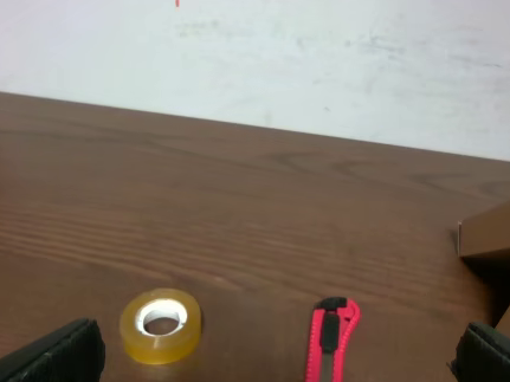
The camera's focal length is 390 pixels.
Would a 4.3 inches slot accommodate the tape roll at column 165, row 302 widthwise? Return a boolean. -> True
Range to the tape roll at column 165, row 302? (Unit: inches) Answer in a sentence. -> It's about 11.4 inches away.
